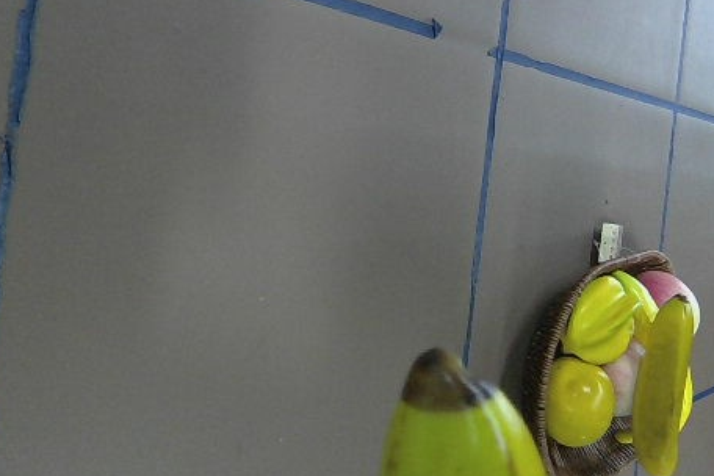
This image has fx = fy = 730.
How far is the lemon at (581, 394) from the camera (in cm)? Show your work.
Physical size ≈ 7.2 cm
Opposite edges: (578, 447), (583, 362)
Size in pixels = √((583 - 578)² + (447 - 362)²) = 85 px
Distance from the camera = focal length · physical size / size in pixels = 730 · 7.2 / 85 = 61.8 cm
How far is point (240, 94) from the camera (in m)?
0.436
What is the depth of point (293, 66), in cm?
46.4
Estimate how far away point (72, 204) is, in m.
0.366
